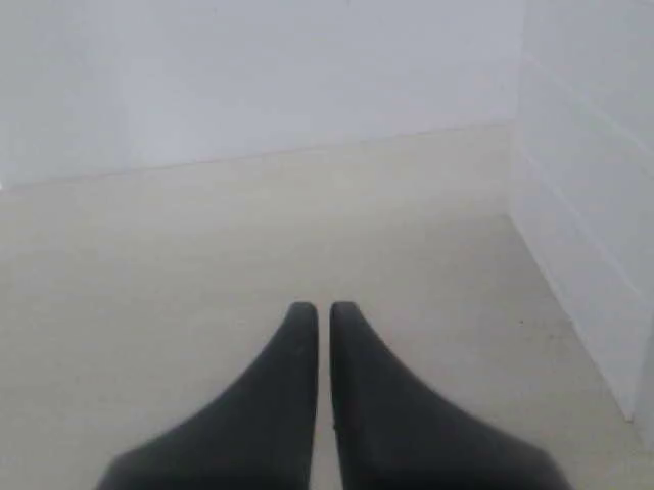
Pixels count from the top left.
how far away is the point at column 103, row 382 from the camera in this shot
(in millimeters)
about 364 mm
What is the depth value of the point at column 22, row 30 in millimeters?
about 571 mm
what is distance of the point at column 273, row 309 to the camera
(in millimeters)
about 407 mm
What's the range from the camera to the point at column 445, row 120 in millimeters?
about 667 mm
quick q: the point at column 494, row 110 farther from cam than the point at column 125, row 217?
yes
